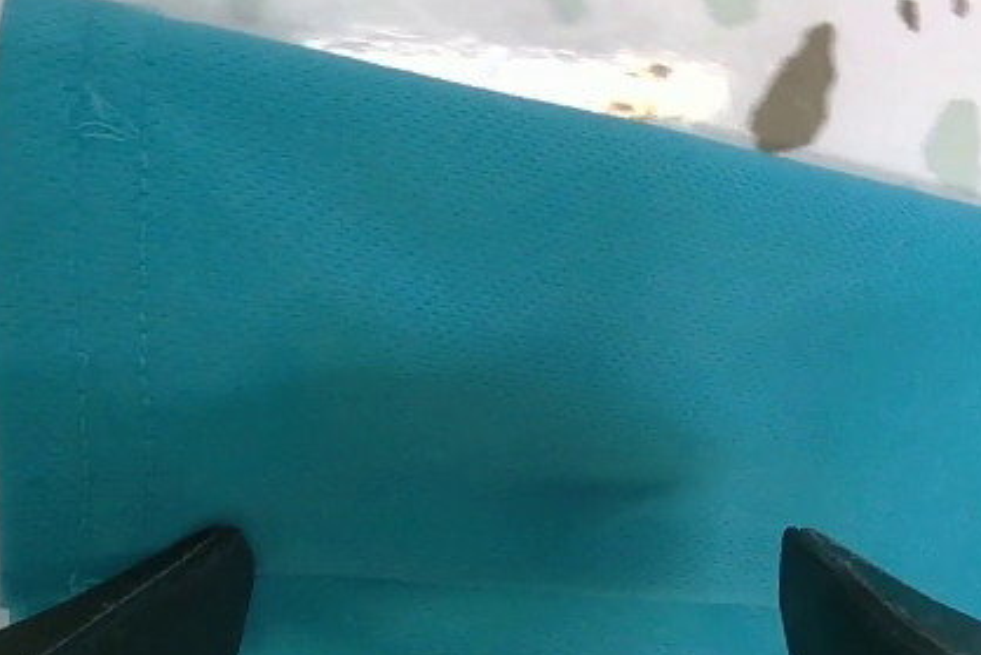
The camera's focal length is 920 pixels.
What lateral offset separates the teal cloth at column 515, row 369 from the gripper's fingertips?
Right by 0.1 centimeters
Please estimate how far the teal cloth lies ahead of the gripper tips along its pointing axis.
Roughly 2.2 centimeters
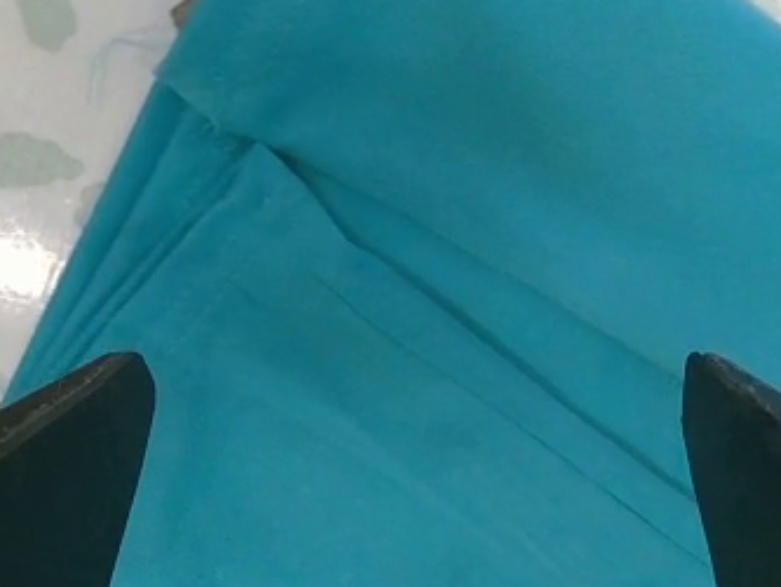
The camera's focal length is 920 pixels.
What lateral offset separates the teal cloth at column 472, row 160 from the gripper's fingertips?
Right by 1.1 centimeters
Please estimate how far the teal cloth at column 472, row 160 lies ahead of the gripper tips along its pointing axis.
Roughly 7.4 centimeters
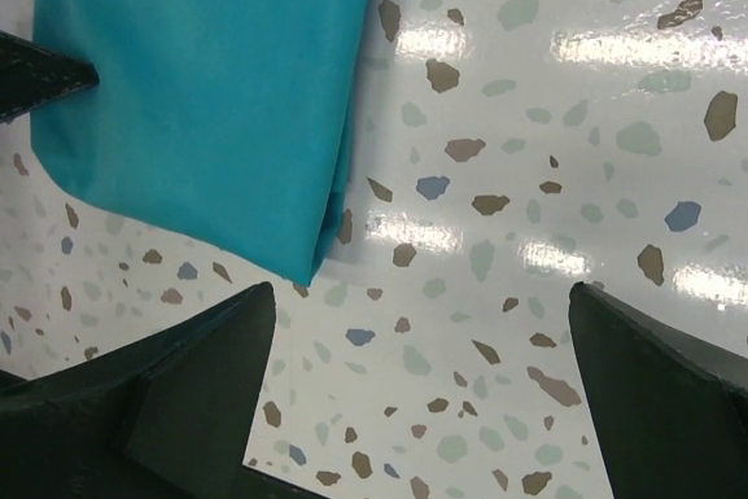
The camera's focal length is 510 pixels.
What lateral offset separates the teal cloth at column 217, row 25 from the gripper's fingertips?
Left by 11.0 centimeters
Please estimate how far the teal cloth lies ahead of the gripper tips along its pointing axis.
Roughly 17.7 centimeters
